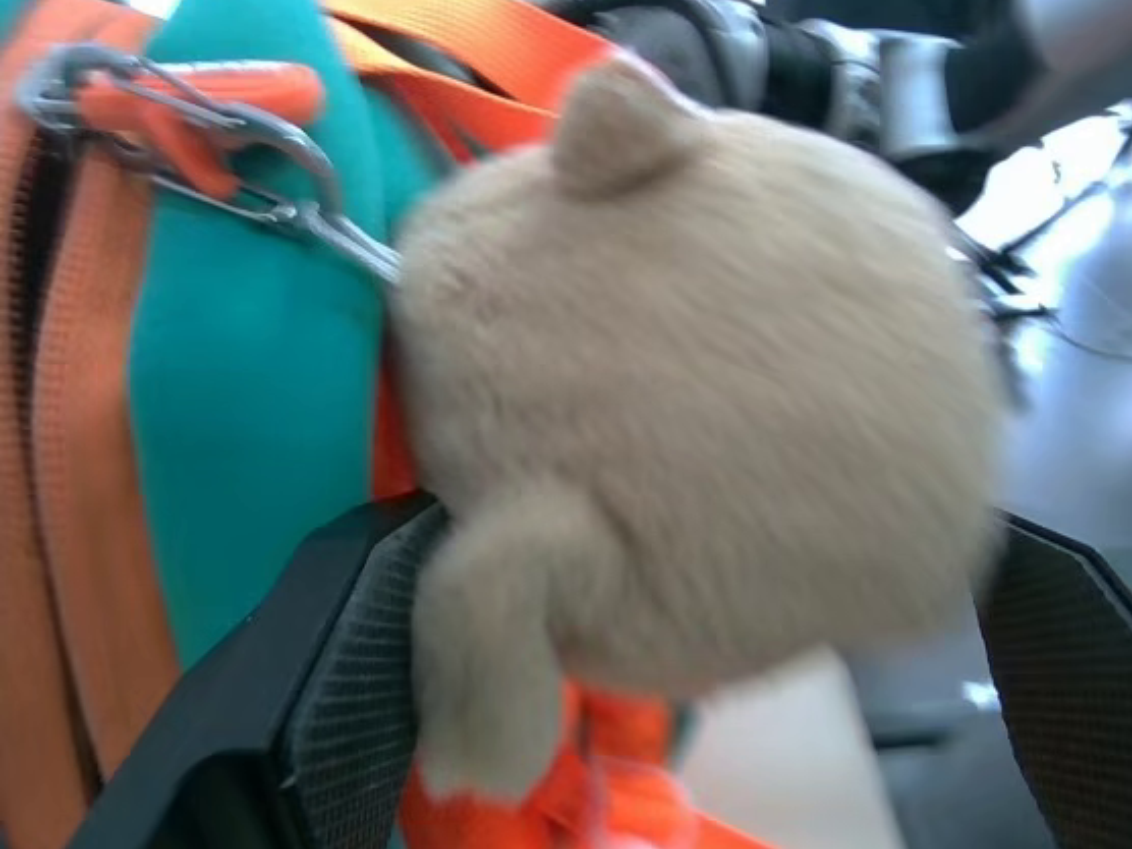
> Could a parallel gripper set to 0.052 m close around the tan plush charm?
Nope
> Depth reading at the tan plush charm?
0.085 m
